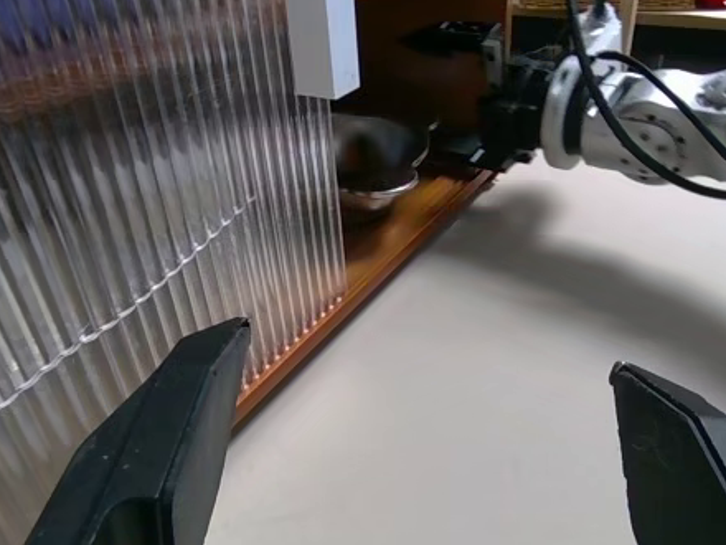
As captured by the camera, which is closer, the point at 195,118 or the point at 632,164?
the point at 195,118

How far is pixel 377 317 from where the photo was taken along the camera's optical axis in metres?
0.367

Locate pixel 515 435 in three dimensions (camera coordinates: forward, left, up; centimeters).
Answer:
(28.5, -6.9, -7.3)

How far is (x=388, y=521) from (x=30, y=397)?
5.43 inches

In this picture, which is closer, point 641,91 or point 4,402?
point 4,402

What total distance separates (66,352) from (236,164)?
0.094m

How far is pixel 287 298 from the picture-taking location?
304 millimetres

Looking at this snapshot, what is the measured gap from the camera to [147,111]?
21.7 cm

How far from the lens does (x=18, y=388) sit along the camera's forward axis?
199mm

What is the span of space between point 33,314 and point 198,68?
98mm

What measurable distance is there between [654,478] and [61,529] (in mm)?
77

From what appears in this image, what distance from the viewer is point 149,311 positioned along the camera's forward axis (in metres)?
0.236

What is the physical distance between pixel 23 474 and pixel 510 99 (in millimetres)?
334

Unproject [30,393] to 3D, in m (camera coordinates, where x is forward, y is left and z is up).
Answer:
(0.202, 0.103, -0.038)

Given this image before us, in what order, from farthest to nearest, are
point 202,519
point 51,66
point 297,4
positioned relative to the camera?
point 297,4
point 51,66
point 202,519

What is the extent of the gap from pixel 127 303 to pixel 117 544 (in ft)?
0.559

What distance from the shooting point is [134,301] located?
0.229 m

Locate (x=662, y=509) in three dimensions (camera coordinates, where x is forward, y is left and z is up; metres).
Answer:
(0.087, -0.042, -0.033)

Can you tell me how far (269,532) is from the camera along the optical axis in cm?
25.2

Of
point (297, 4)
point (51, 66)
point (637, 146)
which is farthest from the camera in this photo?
point (637, 146)

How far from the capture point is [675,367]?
314 mm

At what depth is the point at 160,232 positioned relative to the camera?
0.232 meters

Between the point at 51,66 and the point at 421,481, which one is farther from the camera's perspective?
the point at 421,481
